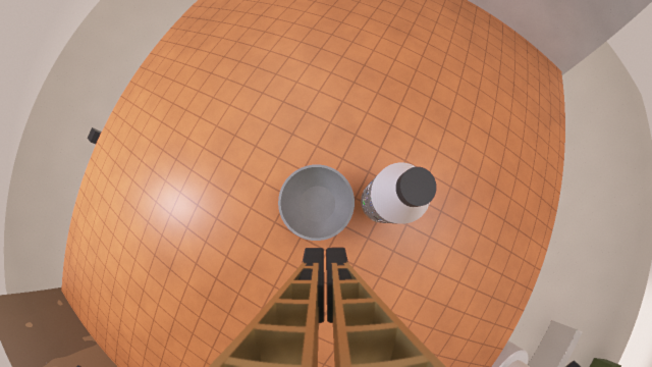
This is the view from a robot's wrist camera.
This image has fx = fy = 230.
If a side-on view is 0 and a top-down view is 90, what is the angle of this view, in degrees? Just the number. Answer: 81
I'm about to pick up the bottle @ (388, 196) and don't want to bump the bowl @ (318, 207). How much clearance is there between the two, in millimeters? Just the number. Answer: 11
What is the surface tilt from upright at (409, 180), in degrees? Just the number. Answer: 90
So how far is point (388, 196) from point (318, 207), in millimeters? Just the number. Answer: 123
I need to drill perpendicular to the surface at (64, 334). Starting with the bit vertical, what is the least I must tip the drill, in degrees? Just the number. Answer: 90
